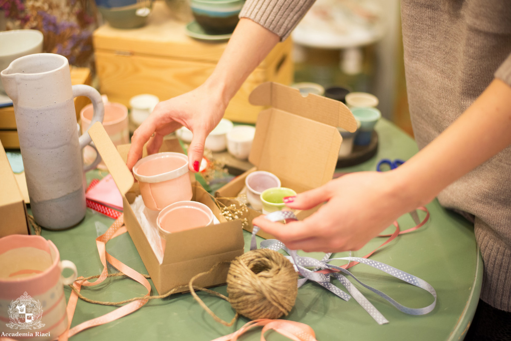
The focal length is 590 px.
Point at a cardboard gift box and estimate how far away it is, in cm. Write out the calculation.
Pixel: (181, 243)
Opposite edges: (89, 130), (222, 283)
Size in pixels = √((222 − 89)² + (283 − 130)²) = 203 px
Real size ≈ 22.1 cm
Depth = focal length × real size ÷ size in pixels = 590 × 22.1 ÷ 203 = 64.2 cm
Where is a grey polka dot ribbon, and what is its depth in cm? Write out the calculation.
Pixel: (344, 273)
Opposite edges: (252, 235), (431, 310)
Size in pixels = √((431 − 252)² + (310 − 235)²) = 194 px
Real size ≈ 22.1 cm
Depth = focal length × real size ÷ size in pixels = 590 × 22.1 ÷ 194 = 67.2 cm
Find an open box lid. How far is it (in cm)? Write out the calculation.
Pixel: (297, 135)
Opposite edges: (268, 82), (324, 183)
Size in pixels = √((324 − 268)² + (183 − 82)²) = 115 px
Real size ≈ 15.7 cm
Depth = focal length × real size ÷ size in pixels = 590 × 15.7 ÷ 115 = 80.5 cm
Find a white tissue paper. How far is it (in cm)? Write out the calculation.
Pixel: (151, 225)
Opposite edges: (132, 204), (162, 261)
Size in pixels = √((162 − 132)² + (261 − 204)²) = 64 px
Real size ≈ 7.9 cm
Depth = focal length × real size ÷ size in pixels = 590 × 7.9 ÷ 64 = 72.8 cm
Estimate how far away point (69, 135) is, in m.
0.705
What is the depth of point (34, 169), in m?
0.699
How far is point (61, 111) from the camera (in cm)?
68.4
